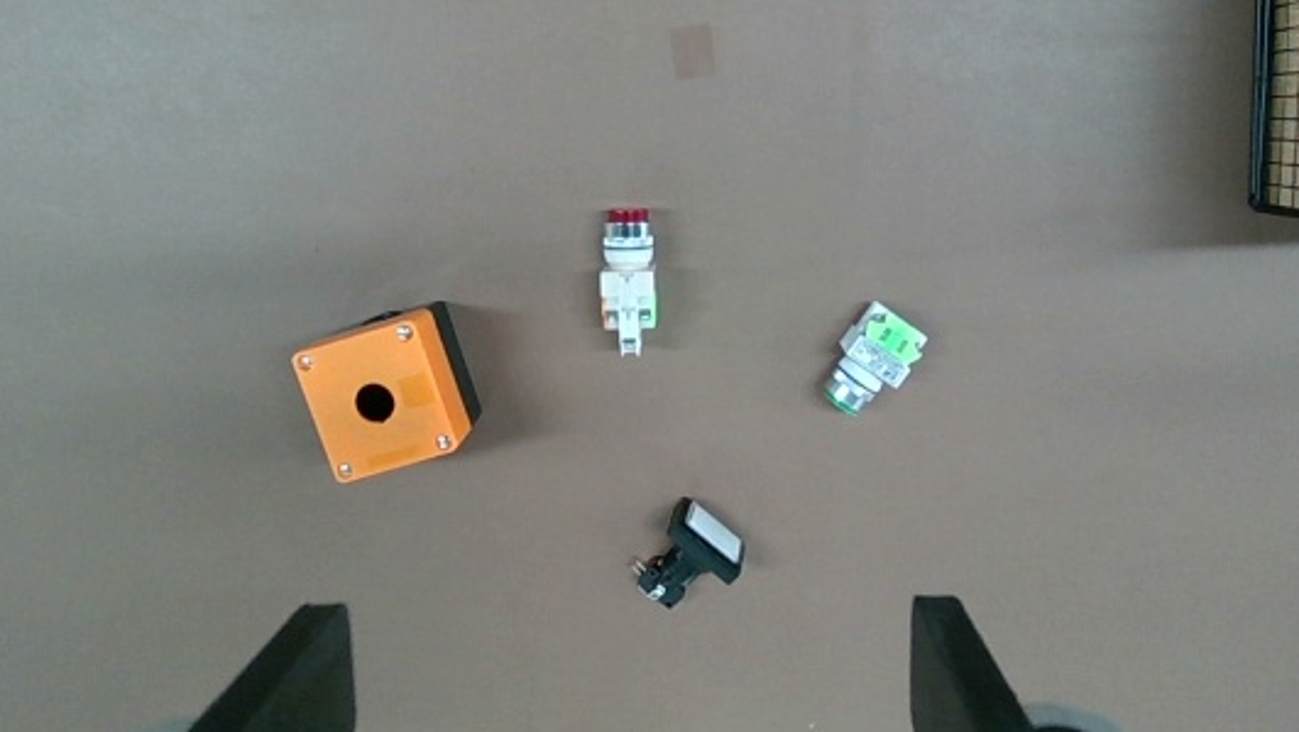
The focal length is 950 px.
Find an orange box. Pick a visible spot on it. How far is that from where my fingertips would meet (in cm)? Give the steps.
Where the fingertips would meet: at (638, 621), depth ≈ 16.4 cm
Orange box: at (387, 385), depth ≈ 51.4 cm
Forward = object depth - fingertip depth = 51.4 - 16.4 = 35.0 cm
Right of the fingertips ≈ -15.8 cm
Down from the fingertips ≈ 0.4 cm
Distance = √(forward² + right² + down²) = √(35.0² + (-15.8)² + 0.4²) = 38.4 cm
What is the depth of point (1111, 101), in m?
0.56
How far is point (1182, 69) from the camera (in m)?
0.55
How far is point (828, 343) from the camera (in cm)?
57.6
